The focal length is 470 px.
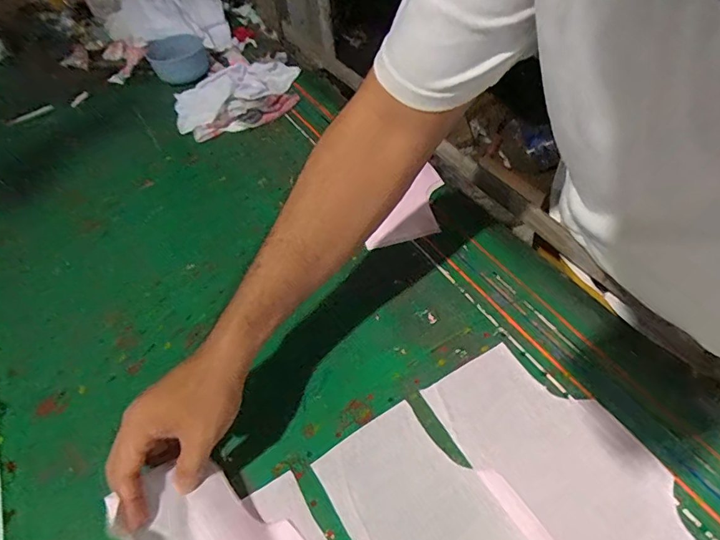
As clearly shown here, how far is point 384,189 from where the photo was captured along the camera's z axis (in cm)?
40.5

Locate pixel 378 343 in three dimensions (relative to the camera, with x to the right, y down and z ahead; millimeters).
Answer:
(22, 82, 519)

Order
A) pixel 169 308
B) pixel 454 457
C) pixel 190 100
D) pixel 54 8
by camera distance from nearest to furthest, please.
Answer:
pixel 454 457 → pixel 169 308 → pixel 190 100 → pixel 54 8

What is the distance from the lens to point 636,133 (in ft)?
0.91

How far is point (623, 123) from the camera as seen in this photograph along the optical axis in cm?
28.4

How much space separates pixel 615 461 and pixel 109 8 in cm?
135.5

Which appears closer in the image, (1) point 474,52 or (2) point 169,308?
(1) point 474,52

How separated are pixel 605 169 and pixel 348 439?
1.074 ft

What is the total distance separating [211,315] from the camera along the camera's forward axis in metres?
0.58

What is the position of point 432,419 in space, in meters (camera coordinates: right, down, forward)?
(0.073, 0.148, 0.457)

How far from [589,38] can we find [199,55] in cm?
87.0

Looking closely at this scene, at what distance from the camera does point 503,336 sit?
50.7 cm

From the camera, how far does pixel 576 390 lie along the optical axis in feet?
1.49

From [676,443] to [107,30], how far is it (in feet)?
3.89

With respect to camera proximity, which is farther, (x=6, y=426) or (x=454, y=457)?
(x=6, y=426)

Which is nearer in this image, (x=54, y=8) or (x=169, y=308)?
(x=169, y=308)

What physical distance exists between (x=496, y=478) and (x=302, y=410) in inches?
7.83

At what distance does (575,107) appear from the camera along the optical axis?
0.32m

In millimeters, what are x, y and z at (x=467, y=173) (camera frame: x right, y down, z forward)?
(161, -143, 678)

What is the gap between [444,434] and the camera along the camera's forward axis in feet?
1.46

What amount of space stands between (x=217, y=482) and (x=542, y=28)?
443 mm

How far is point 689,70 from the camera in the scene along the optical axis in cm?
22.0

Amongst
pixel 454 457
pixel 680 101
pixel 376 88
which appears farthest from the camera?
pixel 454 457
